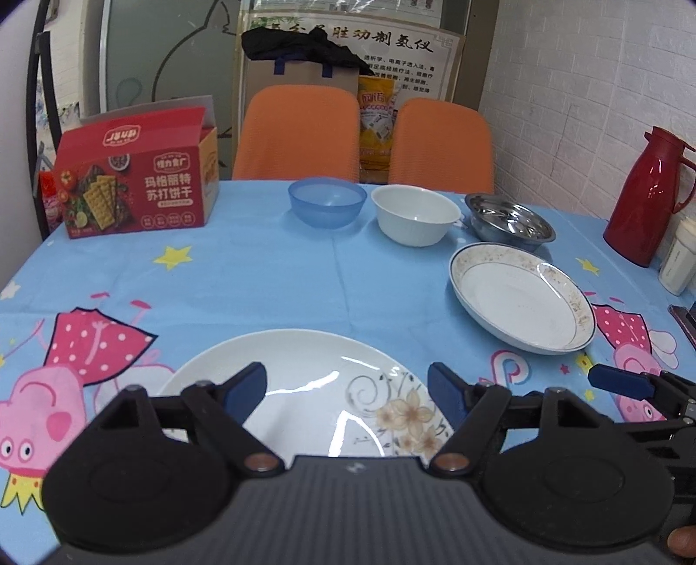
distance camera the bench at (348, 283)
Reply in plain English. Answer: The distance from the camera to the bench at (348, 283) is 33 centimeters.
Compute the norm of the vector from the red cracker box at (139, 183) to pixel (132, 421). Reply in plain English. Answer: Pixel (132, 421) lies at a distance from the red cracker box at (139, 183) of about 36 centimeters.
How far from the camera would you say pixel (391, 233) is? Reply in plain English. Answer: Pixel (391, 233) appears at a camera distance of 39 centimeters.
The white flowered plate at (305, 383) — depth? Reply in plain English. Answer: The white flowered plate at (305, 383) is at a depth of 21 centimeters.
What's the z-distance of the red cracker box at (139, 183) from the camera? Reply in plain English. Answer: The range from the camera to the red cracker box at (139, 183) is 32 centimeters.
Estimate the camera's range to pixel (158, 53). Reply in plain English. Answer: The distance between the lens and pixel (158, 53) is 95 centimeters.
